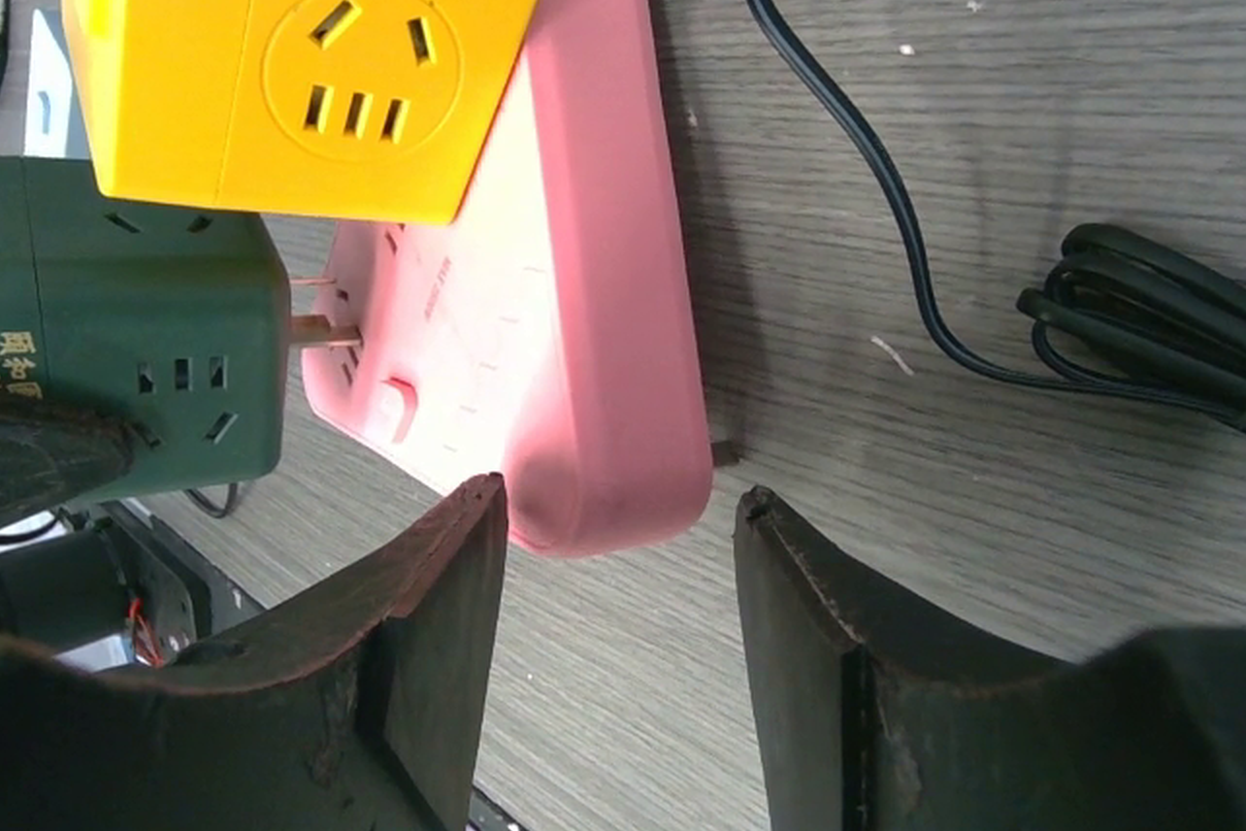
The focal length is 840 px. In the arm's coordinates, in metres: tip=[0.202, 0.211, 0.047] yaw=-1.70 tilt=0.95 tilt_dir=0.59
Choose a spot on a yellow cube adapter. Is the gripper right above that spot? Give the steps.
Yellow cube adapter: pixel (297, 51)
Going straight down, the gripper lands at: (617, 504)
Gap right in the picture ~ -0.026 m
Gap up in the picture ~ 0.073 m
Picture right, in the arm's axes = (cos(yaw), sin(yaw)) = (cos(-1.70), sin(-1.70)) = (-0.129, -0.992)
Picture up, in the arm's axes = (-sin(yaw), cos(yaw)) = (0.992, -0.129)
Move = gap right * picture right + gap up * picture up = -0.026 * (-0.129, -0.992) + 0.073 * (0.992, -0.129) = (0.076, 0.016) m
New position = tip + move = (0.202, 0.211) + (0.076, 0.016) = (0.278, 0.227) m
Length of the move = sqrt(0.076**2 + 0.016**2) = 0.078 m
Lined up (within 0.02 m)? 0.078 >= 0.02, so no
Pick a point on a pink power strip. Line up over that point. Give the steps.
Pink power strip: pixel (521, 371)
Going straight down, the gripper lands at: (617, 504)
Gap right in the picture ~ -0.015 m
Gap up in the picture ~ 0.023 m
Picture right, in the arm's axes = (cos(yaw), sin(yaw)) = (cos(-1.70), sin(-1.70)) = (-0.129, -0.992)
Picture up, in the arm's axes = (-sin(yaw), cos(yaw)) = (0.992, -0.129)
Move = gap right * picture right + gap up * picture up = -0.015 * (-0.129, -0.992) + 0.023 * (0.992, -0.129) = (0.025, 0.012) m
New position = tip + move = (0.202, 0.211) + (0.025, 0.012) = (0.227, 0.223) m
Length of the move = sqrt(0.025**2 + 0.012**2) = 0.028 m
Lined up before the move (within 0.02 m)? 0.028 >= 0.02, so no
